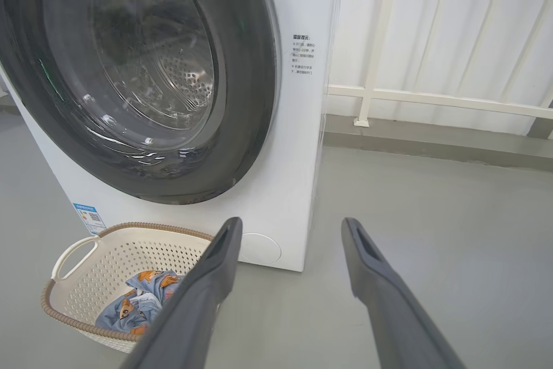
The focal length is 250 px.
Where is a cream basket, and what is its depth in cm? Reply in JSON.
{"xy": [110, 266], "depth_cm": 51.8}
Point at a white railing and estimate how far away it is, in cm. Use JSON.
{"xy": [468, 102], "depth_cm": 102.4}
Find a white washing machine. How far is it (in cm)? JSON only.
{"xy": [294, 169], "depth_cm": 41.0}
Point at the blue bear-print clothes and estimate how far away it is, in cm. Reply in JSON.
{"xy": [141, 302], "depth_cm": 42.4}
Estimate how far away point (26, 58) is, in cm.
37.6
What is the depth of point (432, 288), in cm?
55.4
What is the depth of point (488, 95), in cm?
105.0
